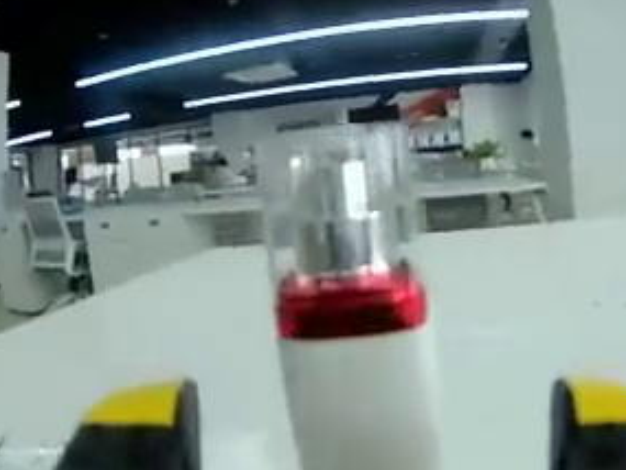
[request] How much further from the camera does pixel (218, 396) appear to be than the white bottle @ (354, 435)?
[reply] Around 0.22 m deeper.
[request] How much further from the camera does pixel (624, 113) appear to be than pixel (251, 271)?
[reply] Around 1.36 m deeper.
[request] How much further from the camera does pixel (31, 132) appear to be than pixel (260, 284)?
[reply] Around 4.18 m deeper.
